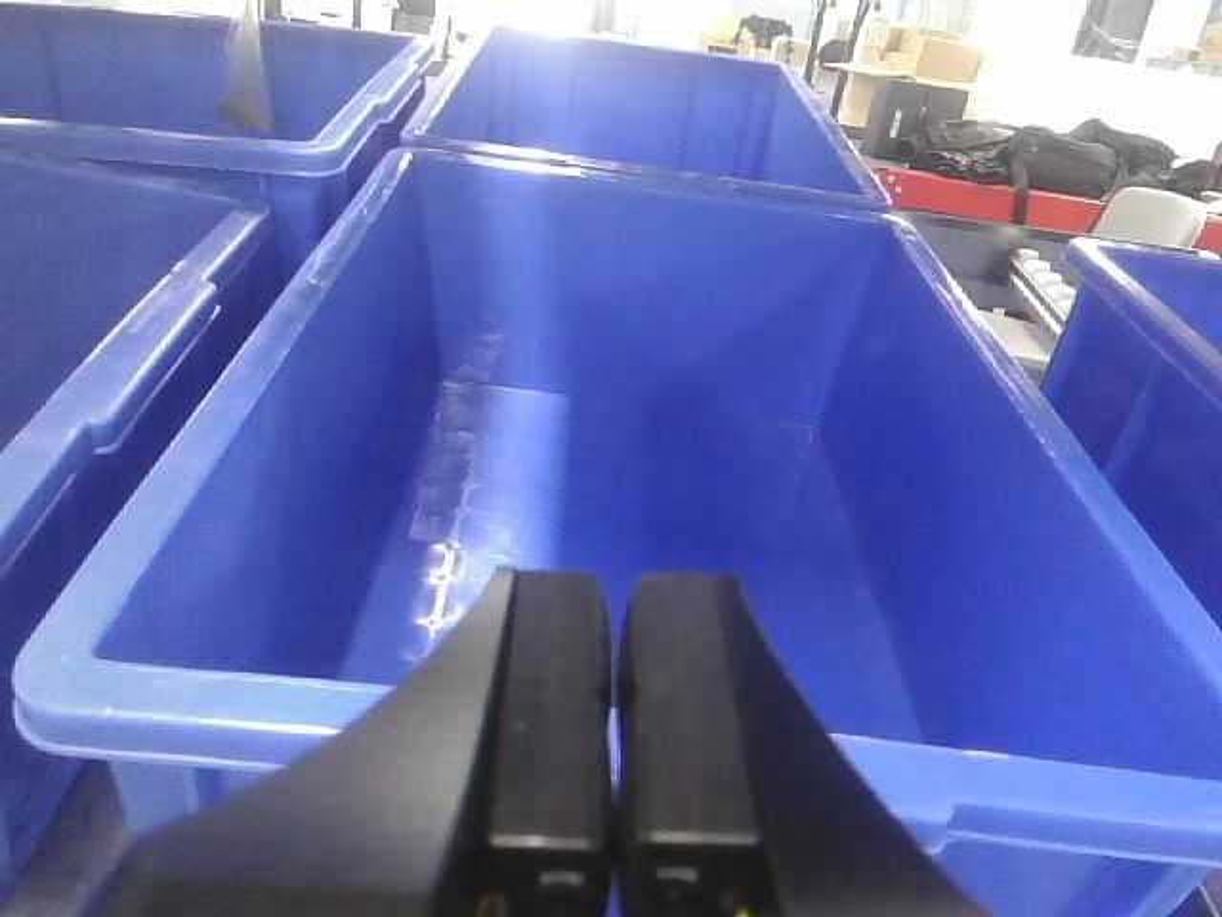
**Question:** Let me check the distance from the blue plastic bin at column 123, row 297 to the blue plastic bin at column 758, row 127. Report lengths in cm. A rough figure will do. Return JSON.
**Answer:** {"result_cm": 70}

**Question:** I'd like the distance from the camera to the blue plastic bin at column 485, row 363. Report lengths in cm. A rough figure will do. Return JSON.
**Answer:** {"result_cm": 68}

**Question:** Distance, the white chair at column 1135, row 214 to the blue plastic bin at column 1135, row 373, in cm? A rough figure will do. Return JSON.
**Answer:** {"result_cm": 196}

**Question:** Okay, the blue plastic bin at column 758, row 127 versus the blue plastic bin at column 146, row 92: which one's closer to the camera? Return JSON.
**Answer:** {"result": "blue plastic bin at column 146, row 92"}

